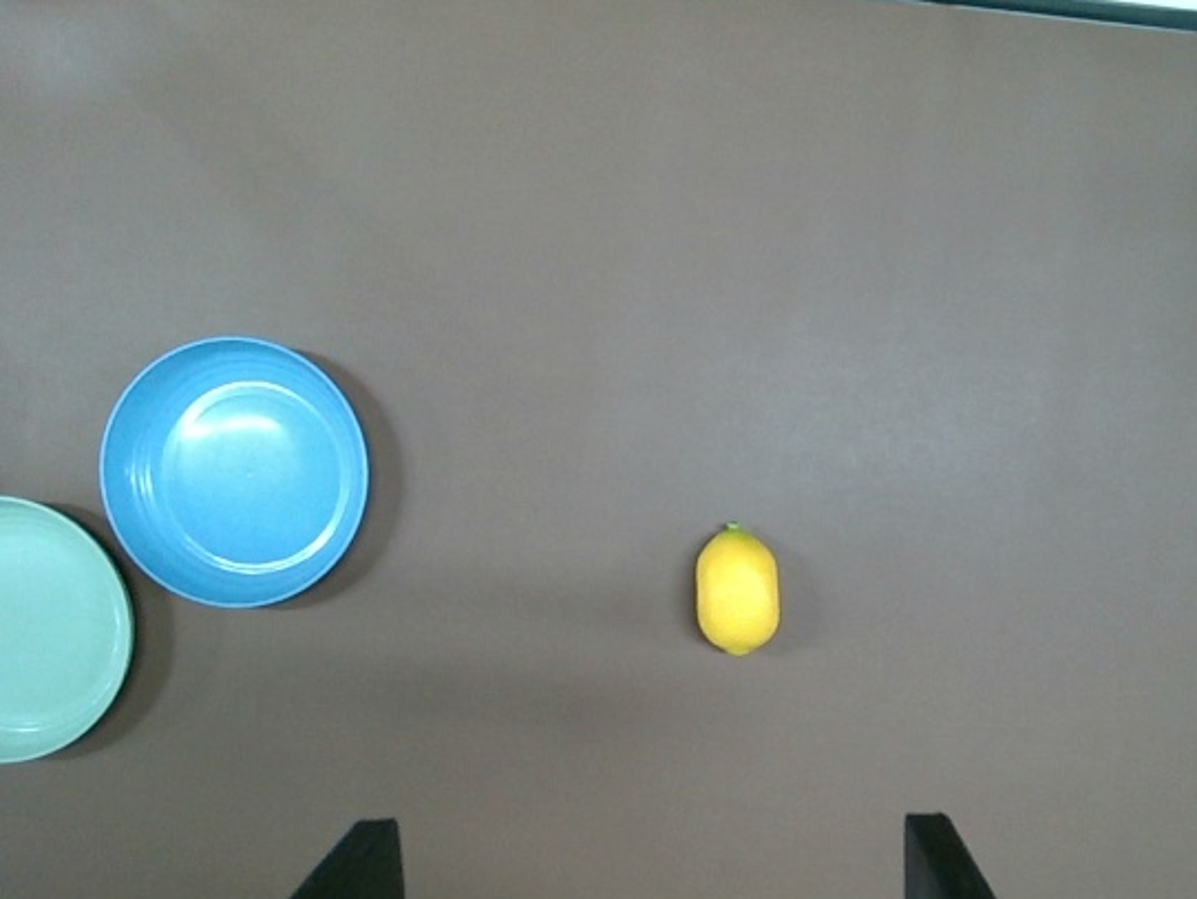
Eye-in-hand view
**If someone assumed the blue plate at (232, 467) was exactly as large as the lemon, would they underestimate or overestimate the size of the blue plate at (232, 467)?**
underestimate

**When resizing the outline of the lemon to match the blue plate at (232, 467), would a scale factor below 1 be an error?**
yes

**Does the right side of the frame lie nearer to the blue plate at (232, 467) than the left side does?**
no

